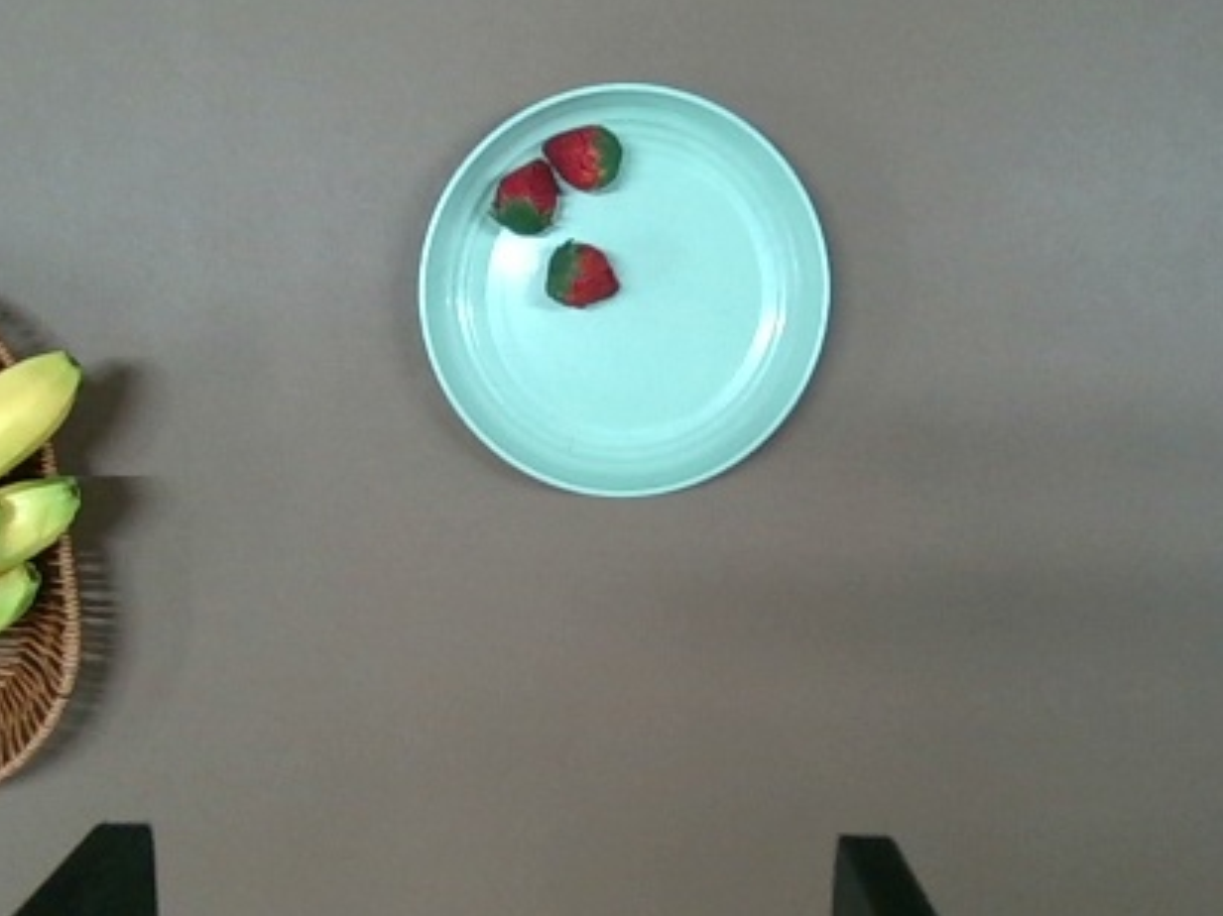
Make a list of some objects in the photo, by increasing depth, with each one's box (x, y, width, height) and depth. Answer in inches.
1. red strawberry: [491, 158, 68, 77]; 21.4 in
2. red strawberry: [542, 125, 80, 68]; 21.5 in
3. red strawberry: [545, 241, 74, 68]; 22.0 in
4. turquoise plate: [420, 83, 410, 414]; 22.7 in

